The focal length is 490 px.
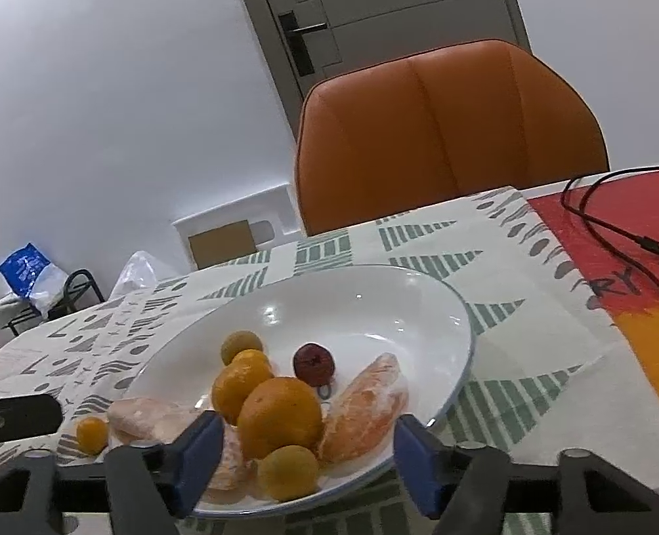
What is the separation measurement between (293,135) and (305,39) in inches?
13.54

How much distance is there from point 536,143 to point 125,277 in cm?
148.2

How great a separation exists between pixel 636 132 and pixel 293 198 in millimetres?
1155

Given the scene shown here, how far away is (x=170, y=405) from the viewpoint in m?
0.256

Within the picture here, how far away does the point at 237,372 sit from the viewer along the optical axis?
0.260m

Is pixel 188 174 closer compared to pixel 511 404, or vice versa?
pixel 511 404

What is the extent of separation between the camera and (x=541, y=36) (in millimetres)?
1371

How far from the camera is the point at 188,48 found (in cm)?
155.6

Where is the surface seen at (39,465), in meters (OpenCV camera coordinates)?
(-0.054, 0.036, 0.074)

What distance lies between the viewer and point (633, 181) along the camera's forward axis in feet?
1.401

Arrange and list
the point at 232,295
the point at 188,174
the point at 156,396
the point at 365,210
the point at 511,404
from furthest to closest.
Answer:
the point at 188,174
the point at 365,210
the point at 232,295
the point at 156,396
the point at 511,404

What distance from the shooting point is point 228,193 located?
1.762m

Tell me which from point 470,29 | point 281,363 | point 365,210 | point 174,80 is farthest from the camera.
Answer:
point 174,80

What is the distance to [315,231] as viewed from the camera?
67.0 cm

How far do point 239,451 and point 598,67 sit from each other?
4.289 feet

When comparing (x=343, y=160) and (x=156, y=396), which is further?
(x=343, y=160)

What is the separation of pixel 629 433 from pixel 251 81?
1.646 metres

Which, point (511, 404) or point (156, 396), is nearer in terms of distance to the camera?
point (511, 404)

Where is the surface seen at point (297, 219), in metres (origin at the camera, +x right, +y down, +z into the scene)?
(-0.114, -0.173, 1.772)

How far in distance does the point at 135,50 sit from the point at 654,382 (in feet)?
5.958

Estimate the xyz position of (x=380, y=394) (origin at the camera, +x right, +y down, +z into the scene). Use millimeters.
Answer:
(25, 61, 230)

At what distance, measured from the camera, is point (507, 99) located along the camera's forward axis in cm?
69.7

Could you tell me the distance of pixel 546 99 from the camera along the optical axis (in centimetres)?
66.3
